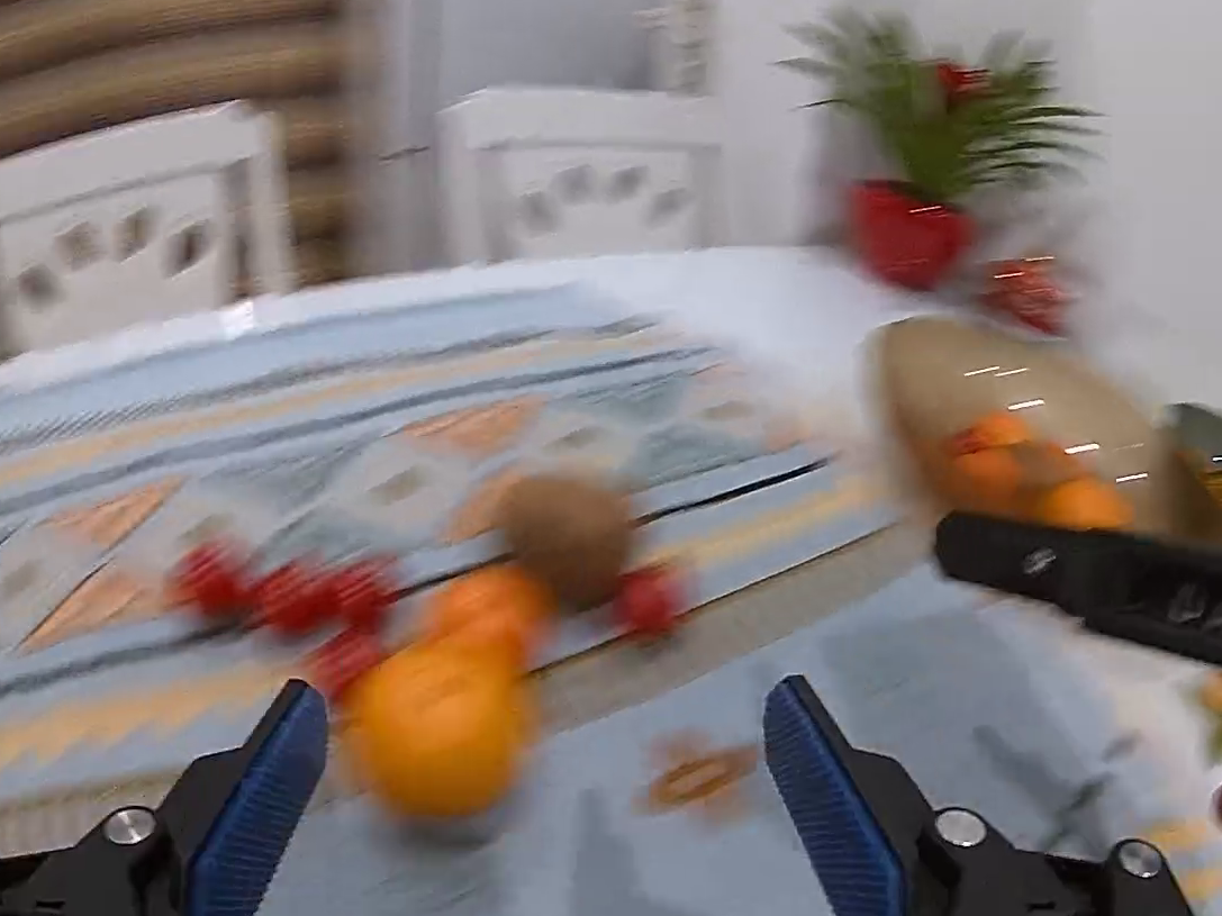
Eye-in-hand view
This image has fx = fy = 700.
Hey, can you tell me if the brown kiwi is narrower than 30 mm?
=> No
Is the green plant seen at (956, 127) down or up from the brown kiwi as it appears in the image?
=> up
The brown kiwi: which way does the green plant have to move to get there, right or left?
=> left
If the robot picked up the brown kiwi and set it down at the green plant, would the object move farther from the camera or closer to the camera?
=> farther
